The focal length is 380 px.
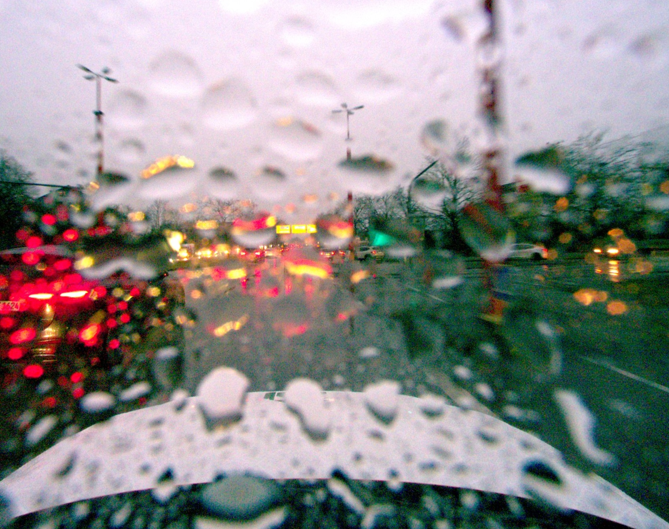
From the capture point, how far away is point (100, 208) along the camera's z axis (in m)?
22.0

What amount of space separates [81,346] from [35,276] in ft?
2.80

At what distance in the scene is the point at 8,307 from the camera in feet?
10.9

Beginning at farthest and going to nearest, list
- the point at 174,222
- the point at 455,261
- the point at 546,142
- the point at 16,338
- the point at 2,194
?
1. the point at 2,194
2. the point at 174,222
3. the point at 546,142
4. the point at 455,261
5. the point at 16,338

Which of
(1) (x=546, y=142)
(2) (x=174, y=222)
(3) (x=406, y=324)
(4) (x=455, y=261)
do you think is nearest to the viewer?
(4) (x=455, y=261)

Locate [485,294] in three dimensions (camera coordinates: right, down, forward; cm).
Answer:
(246, 47, 679)

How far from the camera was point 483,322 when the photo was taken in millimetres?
6788

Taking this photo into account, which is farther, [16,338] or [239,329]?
[239,329]

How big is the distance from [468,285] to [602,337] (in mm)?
2244

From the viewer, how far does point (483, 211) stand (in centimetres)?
819

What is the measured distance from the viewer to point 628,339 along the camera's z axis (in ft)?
22.4

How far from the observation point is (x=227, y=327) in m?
7.26

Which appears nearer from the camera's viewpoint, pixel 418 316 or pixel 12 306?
pixel 12 306

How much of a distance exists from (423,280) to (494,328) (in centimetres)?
3190

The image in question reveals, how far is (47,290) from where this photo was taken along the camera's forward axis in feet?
11.4

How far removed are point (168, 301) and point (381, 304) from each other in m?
5.72

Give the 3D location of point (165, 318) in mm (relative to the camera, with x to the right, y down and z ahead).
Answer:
(-3115, 964, 6721)

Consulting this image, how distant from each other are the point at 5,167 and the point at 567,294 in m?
52.1

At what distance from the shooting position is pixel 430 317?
813 centimetres

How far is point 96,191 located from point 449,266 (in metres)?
22.8

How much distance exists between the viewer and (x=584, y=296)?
1162 centimetres

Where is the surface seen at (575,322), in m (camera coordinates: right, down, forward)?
(4.58, 1.08, 8.11)

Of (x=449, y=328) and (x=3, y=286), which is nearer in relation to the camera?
(x=3, y=286)
